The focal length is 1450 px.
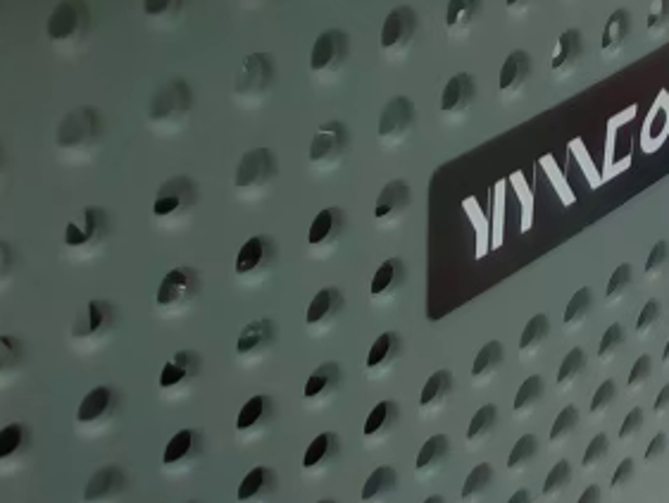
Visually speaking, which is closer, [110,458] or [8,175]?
[8,175]

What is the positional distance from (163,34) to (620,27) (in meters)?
0.076

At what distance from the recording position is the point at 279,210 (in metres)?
0.154

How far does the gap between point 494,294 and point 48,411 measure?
2.70 inches

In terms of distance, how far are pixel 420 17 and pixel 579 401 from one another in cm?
8.2

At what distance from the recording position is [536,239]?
0.191 metres

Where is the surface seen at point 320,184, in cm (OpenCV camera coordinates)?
(-0.2, -0.7, 15.6)

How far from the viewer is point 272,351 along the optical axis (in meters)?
0.161

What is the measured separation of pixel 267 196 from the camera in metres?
0.151

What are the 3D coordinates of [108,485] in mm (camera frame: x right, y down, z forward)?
(-24, 25, 151)

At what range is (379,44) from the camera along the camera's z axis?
6.09 inches

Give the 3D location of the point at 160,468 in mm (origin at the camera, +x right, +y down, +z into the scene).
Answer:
(-19, 24, 156)

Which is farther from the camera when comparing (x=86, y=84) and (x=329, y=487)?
(x=329, y=487)

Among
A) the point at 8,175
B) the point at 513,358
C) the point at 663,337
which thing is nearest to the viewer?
the point at 8,175

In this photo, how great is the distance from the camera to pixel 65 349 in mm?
140

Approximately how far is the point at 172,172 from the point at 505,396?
0.252 feet

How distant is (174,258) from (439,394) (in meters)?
0.057

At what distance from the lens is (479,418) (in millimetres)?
201

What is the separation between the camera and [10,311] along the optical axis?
13.4cm

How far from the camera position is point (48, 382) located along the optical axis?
140 millimetres

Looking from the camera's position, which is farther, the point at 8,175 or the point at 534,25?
the point at 534,25

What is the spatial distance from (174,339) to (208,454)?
0.017 metres

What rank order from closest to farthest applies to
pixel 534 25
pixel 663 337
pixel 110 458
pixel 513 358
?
pixel 110 458 → pixel 534 25 → pixel 513 358 → pixel 663 337
